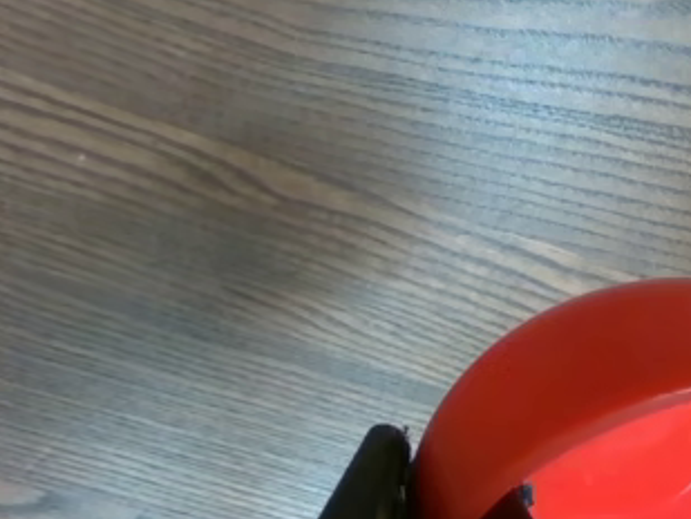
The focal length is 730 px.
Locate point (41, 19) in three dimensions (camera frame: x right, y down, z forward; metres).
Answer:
(-0.111, -0.089, 0.278)

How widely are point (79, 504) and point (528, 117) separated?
0.807ft

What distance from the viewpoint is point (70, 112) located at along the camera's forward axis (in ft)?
0.938

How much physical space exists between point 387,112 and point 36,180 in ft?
0.447

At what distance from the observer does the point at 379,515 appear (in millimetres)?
72

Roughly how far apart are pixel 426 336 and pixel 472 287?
0.029 meters

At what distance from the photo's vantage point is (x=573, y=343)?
0.082 metres

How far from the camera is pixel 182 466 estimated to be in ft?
1.057

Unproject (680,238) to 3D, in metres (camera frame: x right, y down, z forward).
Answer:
(0.144, -0.009, 0.296)

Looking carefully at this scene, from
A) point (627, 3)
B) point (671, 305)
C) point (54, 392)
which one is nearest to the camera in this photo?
point (671, 305)

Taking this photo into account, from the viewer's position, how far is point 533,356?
8.4 cm

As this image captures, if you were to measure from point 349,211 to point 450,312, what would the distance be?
0.197 ft

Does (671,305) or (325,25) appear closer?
(671,305)

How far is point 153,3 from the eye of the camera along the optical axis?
27.6 cm

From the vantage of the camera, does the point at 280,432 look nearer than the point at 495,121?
No

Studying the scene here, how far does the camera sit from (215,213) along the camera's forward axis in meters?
0.295

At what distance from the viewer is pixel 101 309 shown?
30.5 cm

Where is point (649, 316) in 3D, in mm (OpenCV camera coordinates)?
(36, 7, 82)

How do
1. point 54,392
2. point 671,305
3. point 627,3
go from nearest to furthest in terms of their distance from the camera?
point 671,305 < point 627,3 < point 54,392

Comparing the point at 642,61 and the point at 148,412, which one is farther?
the point at 148,412

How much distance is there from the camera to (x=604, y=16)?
274 mm

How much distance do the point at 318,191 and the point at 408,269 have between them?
0.160ft

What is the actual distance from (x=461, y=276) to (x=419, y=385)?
0.167 ft
